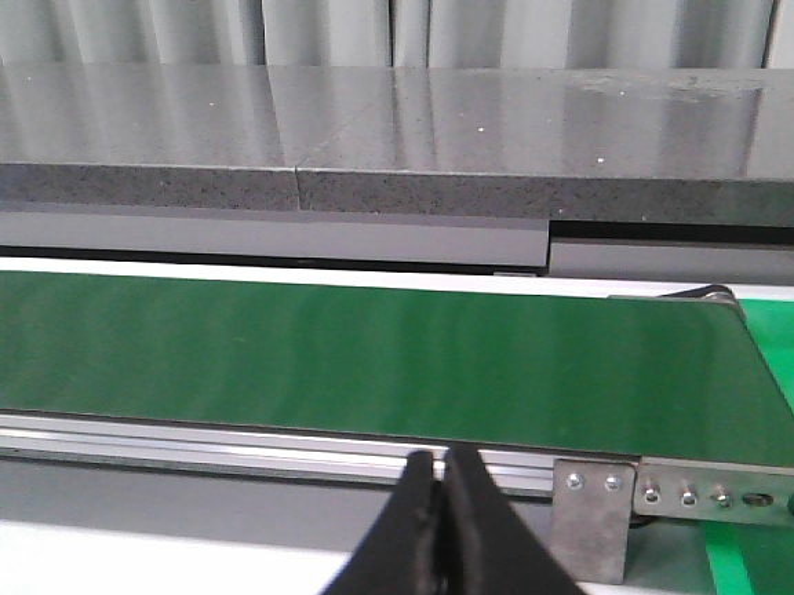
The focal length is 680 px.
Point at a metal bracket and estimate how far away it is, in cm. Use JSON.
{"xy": [593, 496], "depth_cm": 29.7}
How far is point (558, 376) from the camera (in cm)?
34.6
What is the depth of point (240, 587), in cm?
32.2
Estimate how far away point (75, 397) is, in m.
0.335
